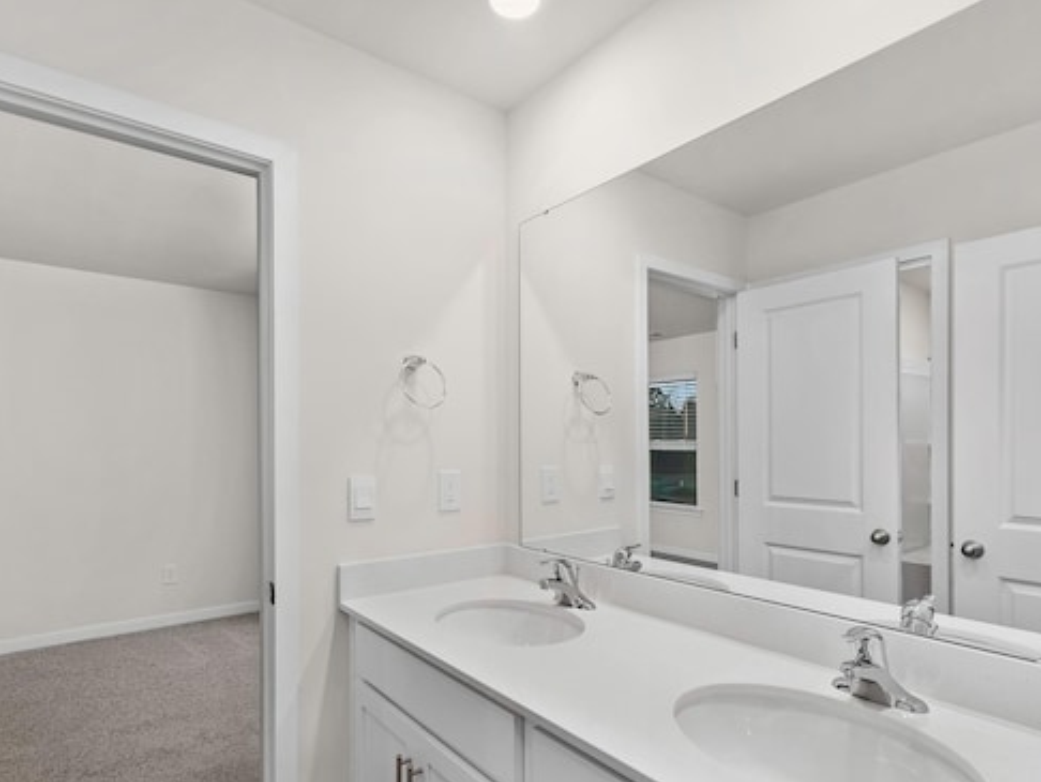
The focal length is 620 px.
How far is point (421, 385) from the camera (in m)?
1.861
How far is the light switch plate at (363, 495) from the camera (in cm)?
173.4
